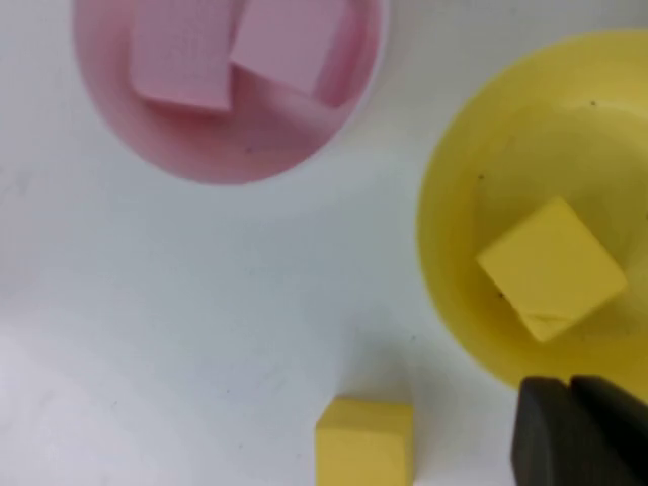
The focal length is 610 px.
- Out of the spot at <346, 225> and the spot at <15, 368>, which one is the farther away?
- The spot at <15, 368>
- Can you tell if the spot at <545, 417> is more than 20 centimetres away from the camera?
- No
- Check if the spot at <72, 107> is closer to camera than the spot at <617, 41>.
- No
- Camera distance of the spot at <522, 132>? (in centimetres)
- 23.8 centimetres
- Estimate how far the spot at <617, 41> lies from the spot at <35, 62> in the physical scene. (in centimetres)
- 25.5 centimetres
